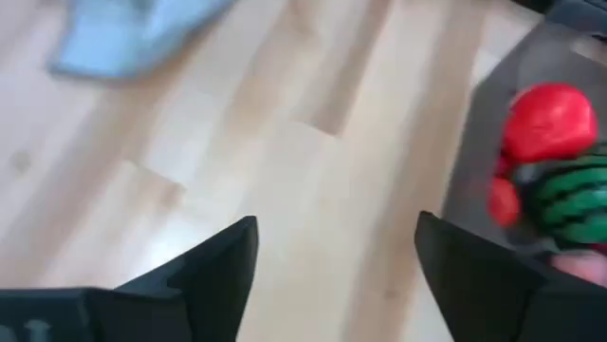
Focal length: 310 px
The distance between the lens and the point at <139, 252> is 7.8 in.
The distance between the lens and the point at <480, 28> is 11.3 in.
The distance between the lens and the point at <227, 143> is 8.9 in.
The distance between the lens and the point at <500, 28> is 11.4 in.
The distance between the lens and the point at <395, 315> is 8.3 in.
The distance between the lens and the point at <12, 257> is 7.4 in.
